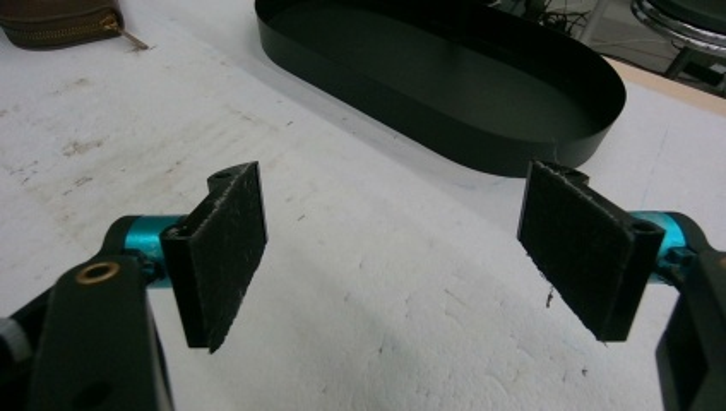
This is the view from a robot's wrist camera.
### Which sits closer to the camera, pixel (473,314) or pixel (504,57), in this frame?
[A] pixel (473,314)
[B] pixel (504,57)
A

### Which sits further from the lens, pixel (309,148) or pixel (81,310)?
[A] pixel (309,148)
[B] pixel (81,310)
A

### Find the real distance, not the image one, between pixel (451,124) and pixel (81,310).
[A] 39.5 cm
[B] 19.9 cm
B

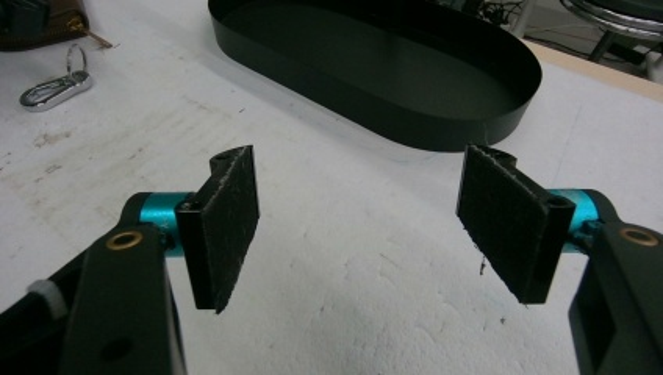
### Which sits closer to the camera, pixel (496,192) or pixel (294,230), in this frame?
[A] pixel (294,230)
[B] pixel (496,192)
B

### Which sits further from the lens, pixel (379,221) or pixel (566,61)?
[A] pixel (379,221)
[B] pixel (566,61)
B

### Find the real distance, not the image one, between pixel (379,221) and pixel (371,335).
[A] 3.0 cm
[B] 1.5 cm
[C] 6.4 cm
C

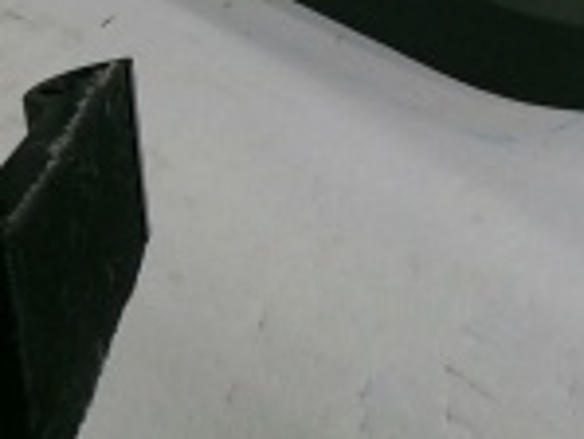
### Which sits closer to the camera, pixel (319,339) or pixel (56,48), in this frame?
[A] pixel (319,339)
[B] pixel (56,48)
A

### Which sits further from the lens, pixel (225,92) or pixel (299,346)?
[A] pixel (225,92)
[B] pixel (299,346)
A

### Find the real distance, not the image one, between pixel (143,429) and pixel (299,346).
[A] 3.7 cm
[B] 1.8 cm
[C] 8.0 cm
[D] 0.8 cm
A

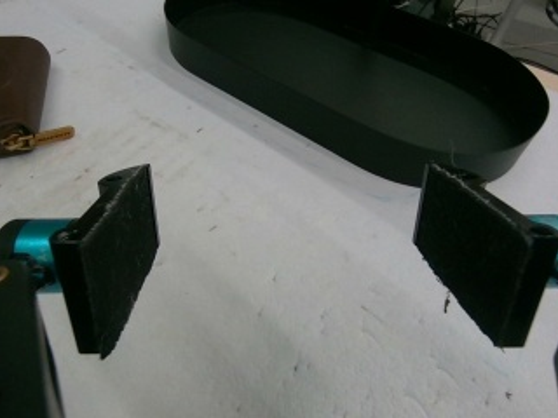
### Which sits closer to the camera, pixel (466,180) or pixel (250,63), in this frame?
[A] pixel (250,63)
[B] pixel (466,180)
B

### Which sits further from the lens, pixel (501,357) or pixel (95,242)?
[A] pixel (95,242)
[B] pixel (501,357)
B

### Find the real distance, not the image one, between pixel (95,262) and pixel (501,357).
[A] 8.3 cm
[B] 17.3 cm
B

